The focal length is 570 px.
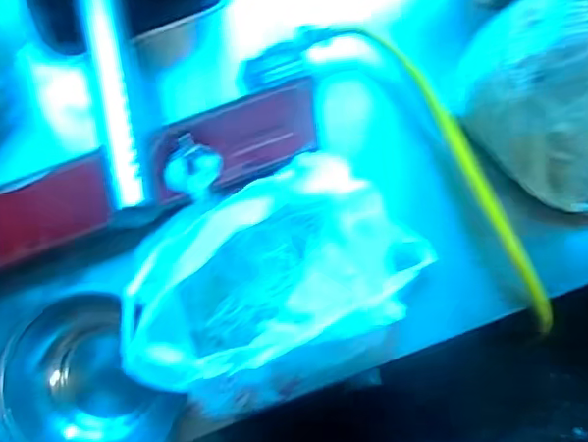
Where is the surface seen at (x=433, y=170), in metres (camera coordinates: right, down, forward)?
(0.161, -0.055, 0.677)

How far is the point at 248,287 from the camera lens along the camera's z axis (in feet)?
1.848

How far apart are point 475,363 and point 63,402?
3.637 feet

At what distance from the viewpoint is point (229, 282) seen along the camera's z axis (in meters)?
0.560

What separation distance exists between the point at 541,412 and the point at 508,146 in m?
1.088

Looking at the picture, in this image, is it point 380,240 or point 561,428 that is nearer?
point 380,240

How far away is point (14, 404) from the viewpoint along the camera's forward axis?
53.5 centimetres

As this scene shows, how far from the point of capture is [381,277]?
1.835 ft

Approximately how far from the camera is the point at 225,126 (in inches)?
22.44

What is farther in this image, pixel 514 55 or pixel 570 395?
pixel 570 395

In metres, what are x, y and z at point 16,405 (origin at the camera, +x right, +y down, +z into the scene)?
(-0.276, 0.184, 0.535)

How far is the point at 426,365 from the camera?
4.517ft

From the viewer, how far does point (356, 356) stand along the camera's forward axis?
0.596m

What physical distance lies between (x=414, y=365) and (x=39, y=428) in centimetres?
99.8

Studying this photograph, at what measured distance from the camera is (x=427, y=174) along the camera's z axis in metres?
0.687

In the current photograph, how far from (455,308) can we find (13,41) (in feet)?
1.734

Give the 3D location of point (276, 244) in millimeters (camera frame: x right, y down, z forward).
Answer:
(-19, 25, 561)

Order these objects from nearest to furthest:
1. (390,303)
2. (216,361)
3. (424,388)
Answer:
(216,361), (390,303), (424,388)

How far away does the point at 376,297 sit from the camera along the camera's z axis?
1.822ft

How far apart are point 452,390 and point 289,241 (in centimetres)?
102.0

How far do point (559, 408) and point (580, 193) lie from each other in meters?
1.064

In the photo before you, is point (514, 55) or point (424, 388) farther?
point (424, 388)

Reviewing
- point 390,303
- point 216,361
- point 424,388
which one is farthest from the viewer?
point 424,388
